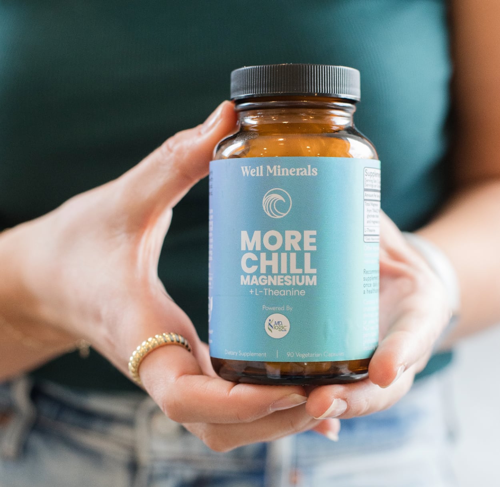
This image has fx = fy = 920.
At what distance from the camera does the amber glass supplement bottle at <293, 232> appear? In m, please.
0.322 metres, roughly.

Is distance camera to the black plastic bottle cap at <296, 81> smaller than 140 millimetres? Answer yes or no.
No.

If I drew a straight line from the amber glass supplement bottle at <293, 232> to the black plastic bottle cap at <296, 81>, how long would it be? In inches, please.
~2.1 inches

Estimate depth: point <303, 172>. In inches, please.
Estimated at 12.6 inches.

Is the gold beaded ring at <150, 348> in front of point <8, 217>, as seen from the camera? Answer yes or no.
Yes.

